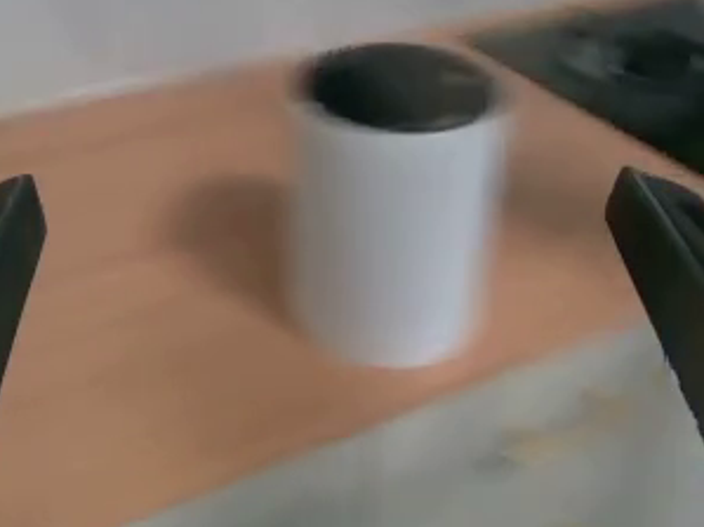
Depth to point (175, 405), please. It's about 54.9 cm away.
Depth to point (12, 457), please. It's about 50.2 cm away.
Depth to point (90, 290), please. It's about 63.5 cm away.
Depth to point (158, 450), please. It's about 51.8 cm away.
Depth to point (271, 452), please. It's about 52.7 cm away.
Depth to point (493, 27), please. It's about 114.7 cm away.
